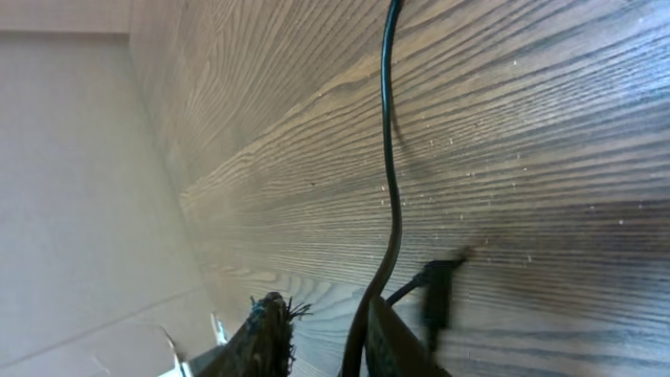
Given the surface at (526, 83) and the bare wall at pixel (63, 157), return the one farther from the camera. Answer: The bare wall at pixel (63, 157).
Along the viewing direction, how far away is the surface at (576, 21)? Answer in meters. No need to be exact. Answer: 0.13 m.
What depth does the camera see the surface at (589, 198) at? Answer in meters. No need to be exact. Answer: 0.14 m.
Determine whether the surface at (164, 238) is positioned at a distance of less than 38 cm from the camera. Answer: Nope.
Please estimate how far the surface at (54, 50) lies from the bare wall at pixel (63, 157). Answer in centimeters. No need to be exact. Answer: 24 cm.
